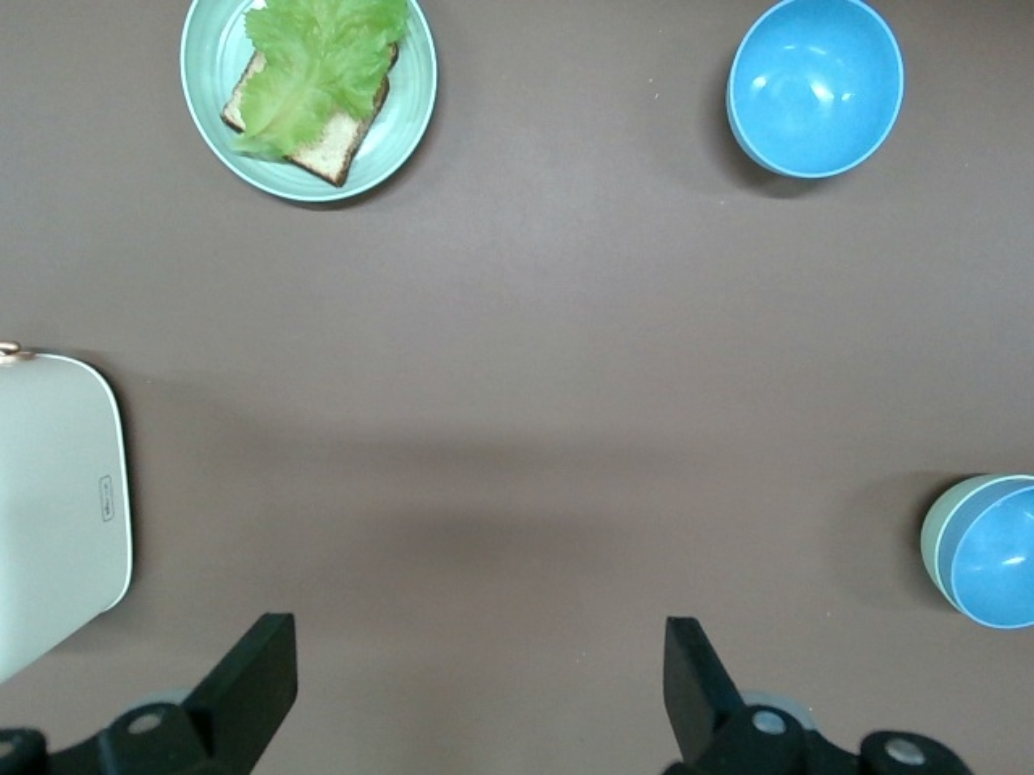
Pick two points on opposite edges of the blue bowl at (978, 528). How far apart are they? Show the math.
Actual size: about 12.2 cm
Edges: (977, 478), (977, 620)
Apparent size = 620 - 478 = 142 px
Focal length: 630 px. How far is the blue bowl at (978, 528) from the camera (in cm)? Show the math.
Distance = focal length * actual size / apparent size = 630 * 12.2 / 142 = 54.1 cm
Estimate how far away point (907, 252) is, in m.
0.540
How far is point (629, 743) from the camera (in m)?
0.610
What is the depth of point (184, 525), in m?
0.563
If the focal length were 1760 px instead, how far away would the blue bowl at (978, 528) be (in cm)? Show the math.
Distance = focal length * actual size / apparent size = 1760 * 12.2 / 142 = 151.2 cm
